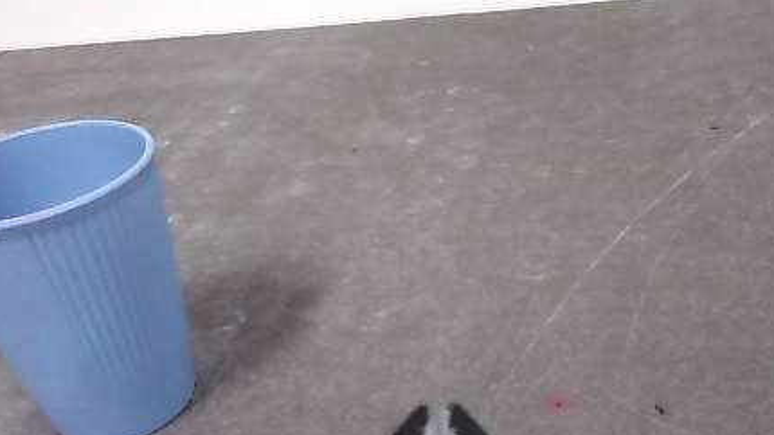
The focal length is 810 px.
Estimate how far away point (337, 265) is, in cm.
40.4
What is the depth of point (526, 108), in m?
0.54
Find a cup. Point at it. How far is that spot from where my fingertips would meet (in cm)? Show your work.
Where the fingertips would meet: at (438, 425), depth ≈ 13.4 cm
Cup: at (67, 277), depth ≈ 25.3 cm
Forward = object depth − fingertip depth = 25.3 − 13.4 = 11.9 cm
Right of the fingertips ≈ -11.5 cm
Down from the fingertips ≈ -2.3 cm
Distance = √(forward² + right² + down²) = √(11.9² + (-11.5)² + (-2.3)²) = 16.7 cm
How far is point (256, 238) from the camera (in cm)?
43.7
